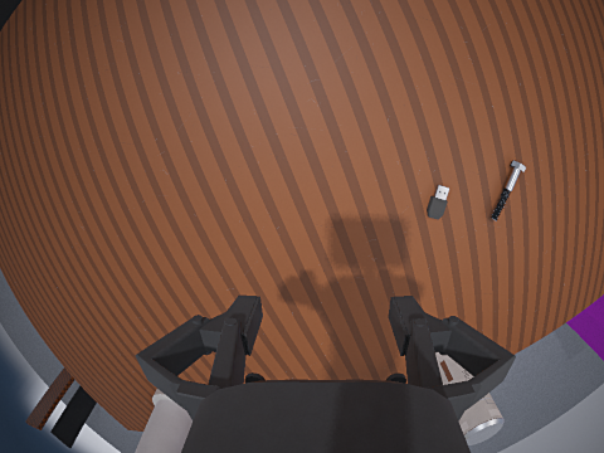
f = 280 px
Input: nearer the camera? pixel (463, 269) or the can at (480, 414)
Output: The can at (480, 414).
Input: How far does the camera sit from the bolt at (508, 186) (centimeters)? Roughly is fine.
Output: 22 centimetres.
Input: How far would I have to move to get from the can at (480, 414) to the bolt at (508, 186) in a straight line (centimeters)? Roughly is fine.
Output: 23 centimetres.
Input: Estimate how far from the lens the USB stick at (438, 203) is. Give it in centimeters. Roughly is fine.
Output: 23 centimetres.
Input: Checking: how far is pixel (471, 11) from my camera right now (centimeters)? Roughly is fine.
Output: 17 centimetres.
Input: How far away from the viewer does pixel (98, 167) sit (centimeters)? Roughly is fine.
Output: 24 centimetres.
